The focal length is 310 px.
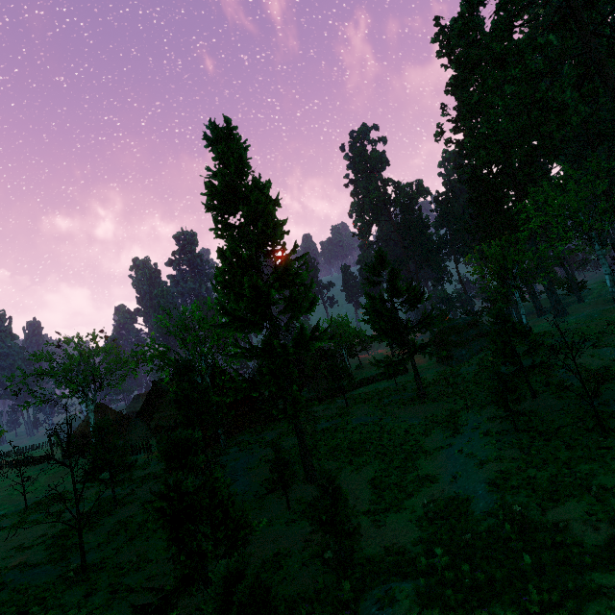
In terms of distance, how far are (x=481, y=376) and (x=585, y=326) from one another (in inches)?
404

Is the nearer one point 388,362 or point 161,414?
point 388,362

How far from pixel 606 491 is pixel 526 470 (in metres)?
2.89

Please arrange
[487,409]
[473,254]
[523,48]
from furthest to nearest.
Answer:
1. [473,254]
2. [523,48]
3. [487,409]

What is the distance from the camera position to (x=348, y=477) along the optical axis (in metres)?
19.3

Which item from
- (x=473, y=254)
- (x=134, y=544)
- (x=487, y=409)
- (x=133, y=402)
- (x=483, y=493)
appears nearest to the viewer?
(x=483, y=493)

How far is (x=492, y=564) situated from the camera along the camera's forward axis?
343 inches

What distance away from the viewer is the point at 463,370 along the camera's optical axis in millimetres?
30578

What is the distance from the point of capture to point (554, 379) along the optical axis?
20.7 m

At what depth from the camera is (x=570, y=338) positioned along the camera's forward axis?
2636 centimetres

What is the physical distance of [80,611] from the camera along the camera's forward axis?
1128cm

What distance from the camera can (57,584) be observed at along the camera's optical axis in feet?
42.9

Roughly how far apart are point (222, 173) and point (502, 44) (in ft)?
120

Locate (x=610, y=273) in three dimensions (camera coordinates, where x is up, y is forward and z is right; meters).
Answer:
(3.73, 33.66, 33.18)

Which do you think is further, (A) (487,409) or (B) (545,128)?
(B) (545,128)

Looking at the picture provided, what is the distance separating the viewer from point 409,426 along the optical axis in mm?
23844

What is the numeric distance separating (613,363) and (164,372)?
30.9 metres

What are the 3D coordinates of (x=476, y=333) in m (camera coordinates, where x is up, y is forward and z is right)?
(-2.97, 34.59, 18.97)

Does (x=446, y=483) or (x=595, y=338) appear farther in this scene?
(x=595, y=338)

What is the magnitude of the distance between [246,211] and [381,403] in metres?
21.6

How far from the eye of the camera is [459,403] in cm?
2445

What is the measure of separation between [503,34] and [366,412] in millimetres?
43015

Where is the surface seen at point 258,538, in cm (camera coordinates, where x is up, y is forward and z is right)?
(-1111, 1478, -233)
